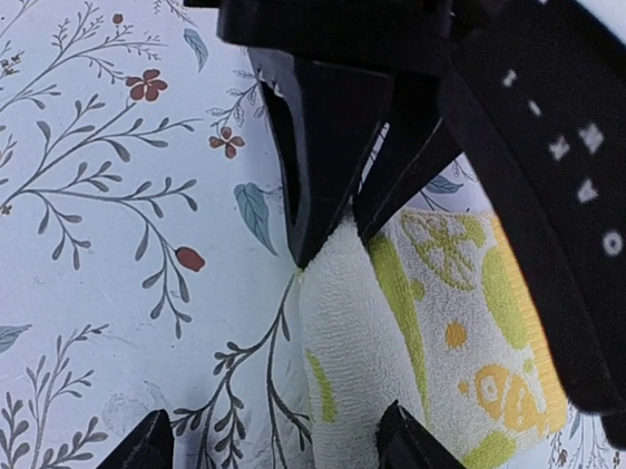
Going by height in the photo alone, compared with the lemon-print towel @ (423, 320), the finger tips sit lower.
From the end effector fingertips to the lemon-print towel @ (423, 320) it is 8.1 centimeters.
